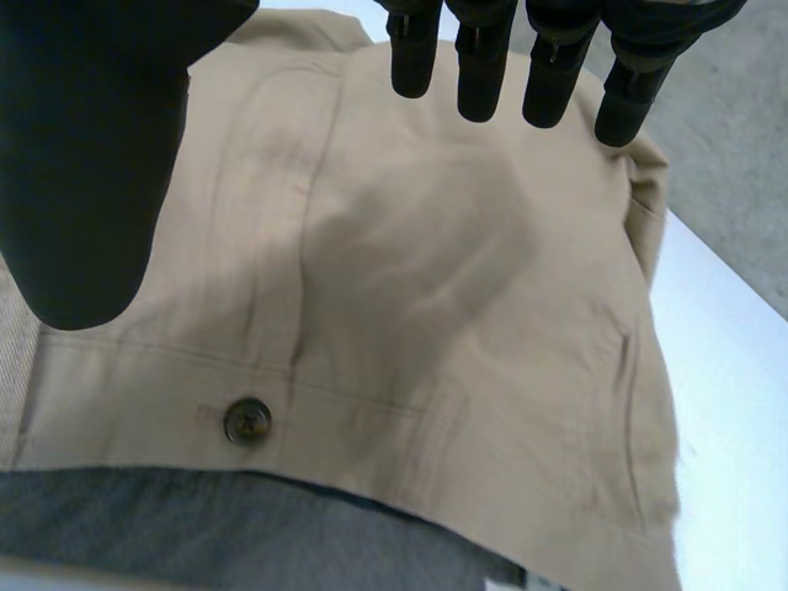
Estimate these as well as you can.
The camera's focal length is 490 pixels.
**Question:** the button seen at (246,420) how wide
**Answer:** 1.7cm

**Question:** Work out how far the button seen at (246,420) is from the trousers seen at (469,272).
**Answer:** 12.8cm

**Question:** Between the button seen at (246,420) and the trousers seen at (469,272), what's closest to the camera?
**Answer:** The button

